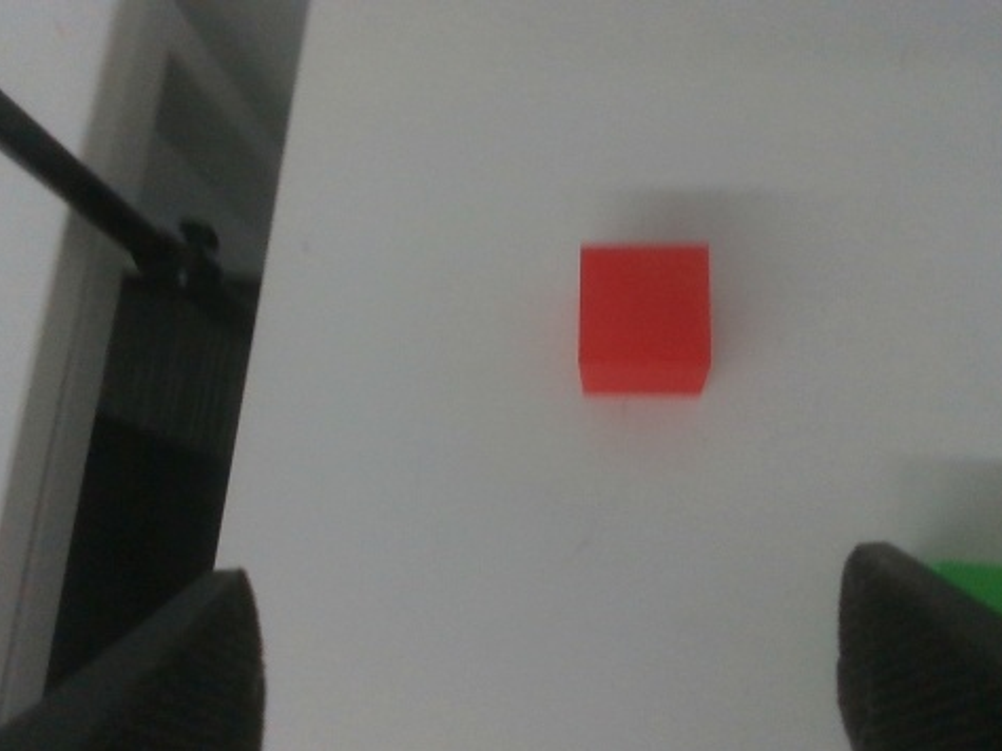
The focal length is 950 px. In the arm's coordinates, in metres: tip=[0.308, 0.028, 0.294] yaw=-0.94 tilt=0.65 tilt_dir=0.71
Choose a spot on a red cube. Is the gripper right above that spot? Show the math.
Red cube: at (648, 319)
Spot straight below the gripper: (587, 647)
Gap right in the image ≈ 0.028 m
Gap up in the image ≈ 0.116 m
Image right, in the arm's axes = (cos(yaw), sin(yaw)) = (cos(-0.94), sin(-0.94)) = (0.590, -0.808)
Image up, in the arm's axes = (-sin(yaw), cos(yaw)) = (0.808, 0.590)
Move = gap right * image right + gap up * image up = 0.028 * (0.590, -0.808) + 0.116 * (0.808, 0.590) = (0.110, 0.046) m
Goal = tip + move = (0.308, 0.028) + (0.110, 0.046) = (0.418, 0.074) m
Distance to move = sqrt(0.110^2 + 0.046^2) = 0.119 m
Lined up (within 0.02 m)? 0.119 >= 0.02, so no
